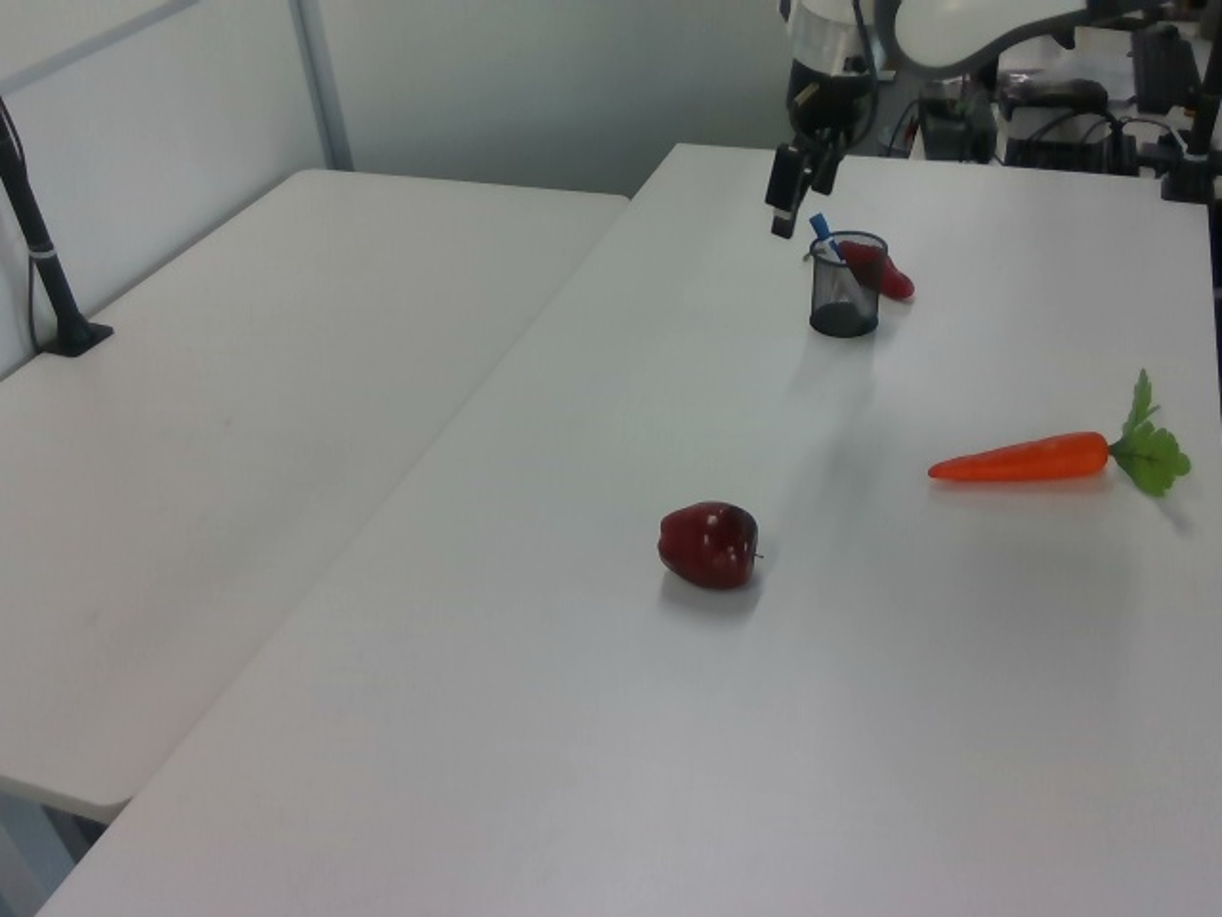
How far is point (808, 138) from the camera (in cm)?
106.4
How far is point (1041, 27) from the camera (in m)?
0.851
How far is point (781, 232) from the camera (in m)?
1.121
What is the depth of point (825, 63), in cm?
100.4
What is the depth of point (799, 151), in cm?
104.8
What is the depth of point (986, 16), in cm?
84.9
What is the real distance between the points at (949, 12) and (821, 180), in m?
0.333
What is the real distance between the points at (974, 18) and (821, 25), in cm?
16.5
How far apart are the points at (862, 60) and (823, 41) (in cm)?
3.7
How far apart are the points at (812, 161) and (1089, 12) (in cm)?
29.6
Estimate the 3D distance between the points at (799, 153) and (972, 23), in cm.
22.0
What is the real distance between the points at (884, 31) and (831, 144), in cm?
18.9
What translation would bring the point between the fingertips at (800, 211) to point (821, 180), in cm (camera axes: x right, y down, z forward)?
2.4, -3.5, 1.7
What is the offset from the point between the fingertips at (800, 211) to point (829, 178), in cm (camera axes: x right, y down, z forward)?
3.1, -3.5, 1.1
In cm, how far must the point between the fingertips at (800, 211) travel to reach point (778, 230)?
5.7
